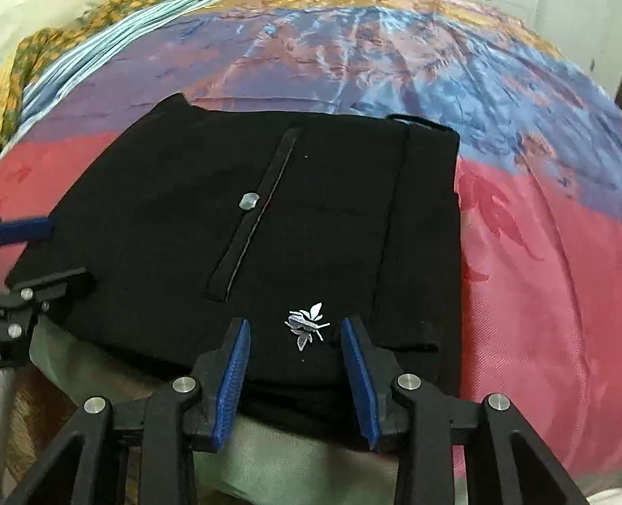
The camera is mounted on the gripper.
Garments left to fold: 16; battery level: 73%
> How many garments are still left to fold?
16 garments
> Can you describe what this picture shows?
A folded black garment lies on a shiny, colourful bed cover, with black gripper fingers with blue pads in front of it.
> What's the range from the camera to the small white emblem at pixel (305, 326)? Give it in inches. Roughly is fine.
5 inches
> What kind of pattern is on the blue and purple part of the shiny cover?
A floral pattern
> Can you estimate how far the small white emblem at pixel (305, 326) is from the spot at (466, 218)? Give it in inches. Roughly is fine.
6 inches
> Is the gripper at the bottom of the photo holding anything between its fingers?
No, its fingers are open and nothing is gripped between them.
